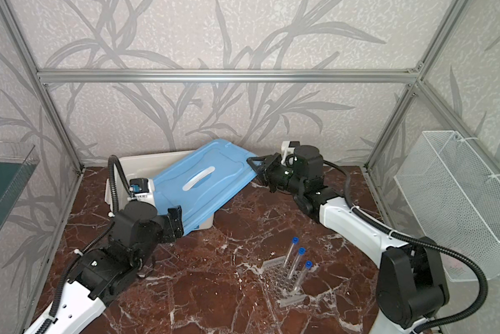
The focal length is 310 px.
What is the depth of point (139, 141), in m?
1.19
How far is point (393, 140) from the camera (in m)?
1.14
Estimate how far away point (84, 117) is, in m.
1.10
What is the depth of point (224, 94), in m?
1.05
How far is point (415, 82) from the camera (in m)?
0.97
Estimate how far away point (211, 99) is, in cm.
106.0
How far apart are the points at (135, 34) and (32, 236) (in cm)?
69.7
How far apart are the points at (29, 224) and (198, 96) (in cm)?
68.5
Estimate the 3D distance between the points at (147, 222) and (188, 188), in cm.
37.1
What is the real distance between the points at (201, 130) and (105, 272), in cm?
77.5
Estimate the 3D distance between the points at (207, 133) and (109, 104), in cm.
36.3
